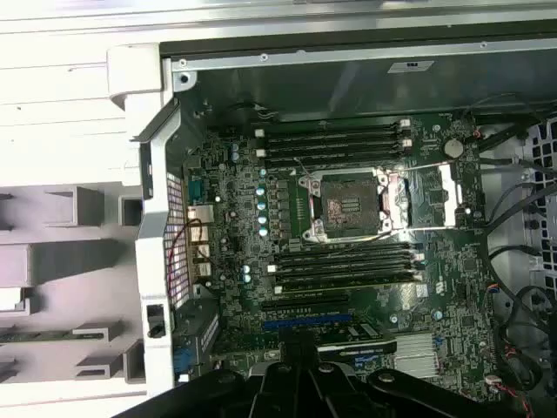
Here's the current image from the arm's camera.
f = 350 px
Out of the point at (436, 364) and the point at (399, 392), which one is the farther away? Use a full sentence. In this photo, of the point at (436, 364) and the point at (399, 392), the more distant one is the point at (436, 364).
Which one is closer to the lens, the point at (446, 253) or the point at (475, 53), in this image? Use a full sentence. Between the point at (446, 253) and the point at (475, 53), the one closer to the camera is the point at (475, 53).
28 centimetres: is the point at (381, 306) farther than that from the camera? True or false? True.
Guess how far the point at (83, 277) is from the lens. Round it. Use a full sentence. The point at (83, 277) lies at roughly 36 centimetres from the camera.
